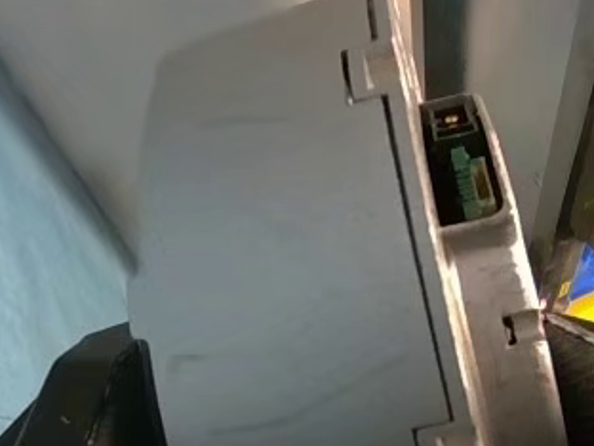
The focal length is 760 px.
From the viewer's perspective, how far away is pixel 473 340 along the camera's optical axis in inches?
3.29

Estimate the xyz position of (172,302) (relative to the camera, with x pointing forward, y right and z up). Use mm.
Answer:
(83, -14, -9)

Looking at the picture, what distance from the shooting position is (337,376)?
0.247 feet

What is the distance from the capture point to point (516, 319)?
0.274ft

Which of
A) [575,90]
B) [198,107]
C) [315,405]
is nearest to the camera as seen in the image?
[315,405]

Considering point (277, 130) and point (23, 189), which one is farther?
point (23, 189)

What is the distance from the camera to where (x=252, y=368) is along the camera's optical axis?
0.255 ft

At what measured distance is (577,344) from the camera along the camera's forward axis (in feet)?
0.285

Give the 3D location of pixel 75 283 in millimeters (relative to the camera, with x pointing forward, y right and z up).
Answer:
(536, -159, -44)

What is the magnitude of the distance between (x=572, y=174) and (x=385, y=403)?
826mm

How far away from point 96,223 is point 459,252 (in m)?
0.668

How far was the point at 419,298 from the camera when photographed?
0.247ft

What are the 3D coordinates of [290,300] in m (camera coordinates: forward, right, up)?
(0.079, -0.001, -0.008)

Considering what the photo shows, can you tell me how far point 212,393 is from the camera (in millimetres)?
79

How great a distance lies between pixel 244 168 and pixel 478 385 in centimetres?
3.6

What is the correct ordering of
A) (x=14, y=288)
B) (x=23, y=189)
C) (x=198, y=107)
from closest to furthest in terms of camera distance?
(x=198, y=107), (x=14, y=288), (x=23, y=189)

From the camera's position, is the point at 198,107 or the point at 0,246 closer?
the point at 198,107

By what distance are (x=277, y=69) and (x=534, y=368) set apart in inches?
1.86

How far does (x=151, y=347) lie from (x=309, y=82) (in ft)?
0.120

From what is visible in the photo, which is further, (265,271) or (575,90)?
(575,90)

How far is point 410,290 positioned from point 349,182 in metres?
0.014

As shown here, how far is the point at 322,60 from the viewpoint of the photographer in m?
0.094

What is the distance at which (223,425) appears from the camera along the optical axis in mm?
78
